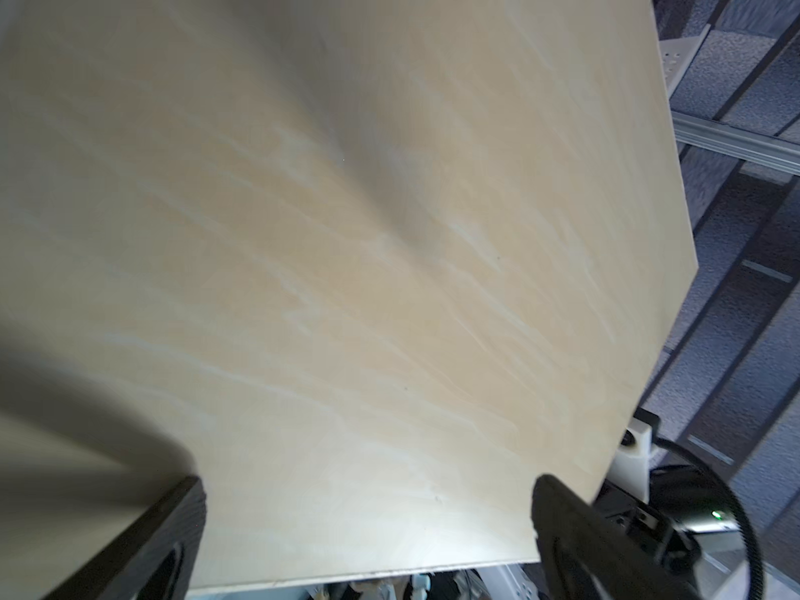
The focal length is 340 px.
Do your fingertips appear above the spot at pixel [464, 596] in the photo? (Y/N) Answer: Y
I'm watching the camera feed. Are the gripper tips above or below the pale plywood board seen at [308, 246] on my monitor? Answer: below
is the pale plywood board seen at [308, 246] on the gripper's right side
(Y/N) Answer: N
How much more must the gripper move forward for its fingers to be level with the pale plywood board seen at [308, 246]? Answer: 0.033 m
